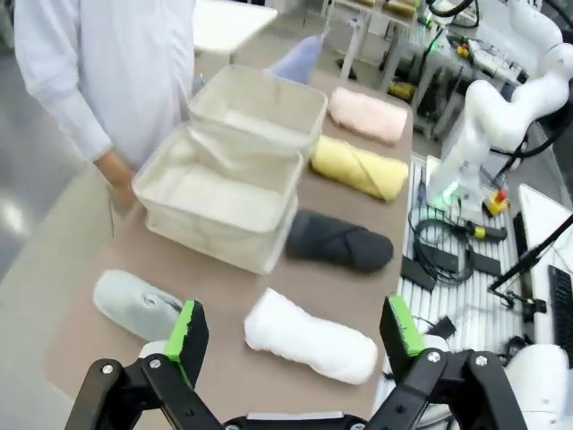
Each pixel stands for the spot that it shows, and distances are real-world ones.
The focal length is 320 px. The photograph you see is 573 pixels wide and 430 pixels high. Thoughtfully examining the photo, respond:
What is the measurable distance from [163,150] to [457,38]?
2.421 meters

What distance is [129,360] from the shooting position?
484mm

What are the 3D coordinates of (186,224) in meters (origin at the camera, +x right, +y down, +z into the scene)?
(-0.177, 0.009, 0.561)

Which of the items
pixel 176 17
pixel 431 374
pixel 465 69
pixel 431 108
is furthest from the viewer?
pixel 431 108

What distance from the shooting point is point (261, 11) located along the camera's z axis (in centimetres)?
141.8

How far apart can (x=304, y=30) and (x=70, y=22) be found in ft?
12.146

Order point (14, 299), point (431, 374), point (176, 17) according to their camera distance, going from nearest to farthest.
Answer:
1. point (431, 374)
2. point (176, 17)
3. point (14, 299)

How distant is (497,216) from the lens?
39.53 inches

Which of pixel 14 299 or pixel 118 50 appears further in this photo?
pixel 14 299

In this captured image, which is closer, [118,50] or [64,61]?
[64,61]

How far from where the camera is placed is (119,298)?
1.612 ft

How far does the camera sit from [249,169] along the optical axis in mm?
703

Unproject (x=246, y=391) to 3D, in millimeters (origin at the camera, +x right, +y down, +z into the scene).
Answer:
(-66, 289, 491)

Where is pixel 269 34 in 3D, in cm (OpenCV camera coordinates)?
(-18.7, -209.1, 325.7)

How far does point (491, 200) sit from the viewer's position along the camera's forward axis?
100.9 centimetres

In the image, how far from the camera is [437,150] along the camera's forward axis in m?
2.300

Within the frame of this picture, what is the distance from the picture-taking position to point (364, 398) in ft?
1.664

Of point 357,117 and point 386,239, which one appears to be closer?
point 386,239

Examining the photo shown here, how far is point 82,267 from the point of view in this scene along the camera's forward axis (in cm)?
142.8

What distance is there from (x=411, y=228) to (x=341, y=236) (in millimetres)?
419

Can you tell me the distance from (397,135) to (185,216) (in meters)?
0.655

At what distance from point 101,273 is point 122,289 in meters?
0.107

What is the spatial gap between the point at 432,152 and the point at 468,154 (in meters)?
1.535
